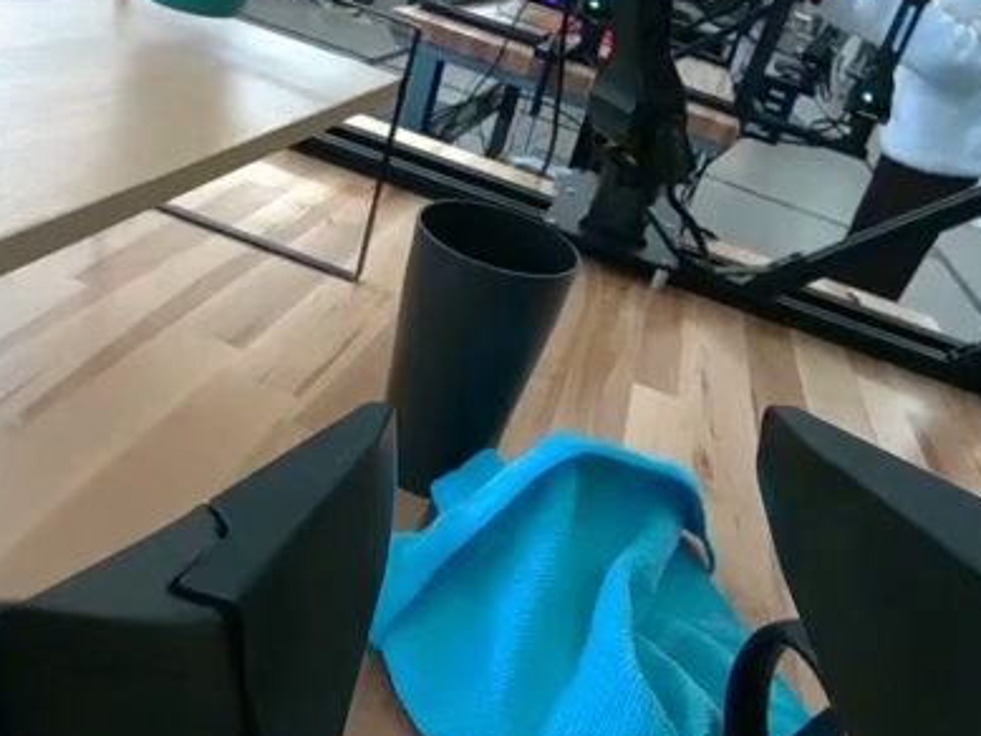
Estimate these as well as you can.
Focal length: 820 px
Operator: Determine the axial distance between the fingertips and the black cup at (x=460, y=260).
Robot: 24.0 cm.
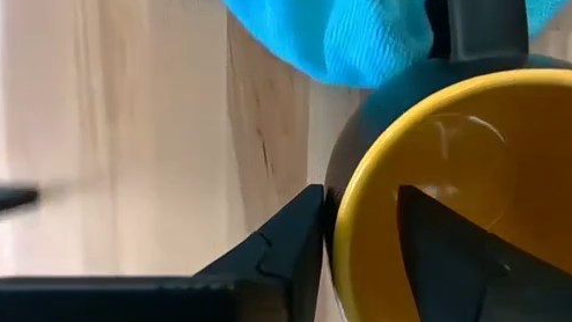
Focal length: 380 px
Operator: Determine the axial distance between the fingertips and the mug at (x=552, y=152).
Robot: 2.4 cm.
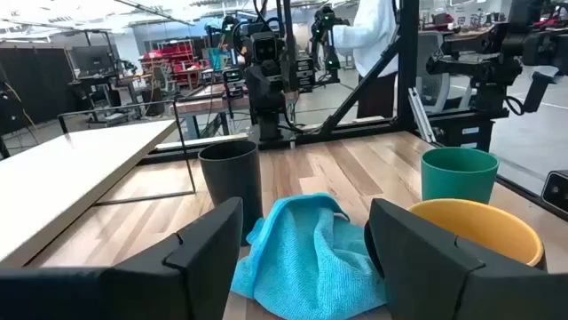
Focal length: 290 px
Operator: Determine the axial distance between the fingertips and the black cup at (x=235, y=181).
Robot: 23.5 cm.
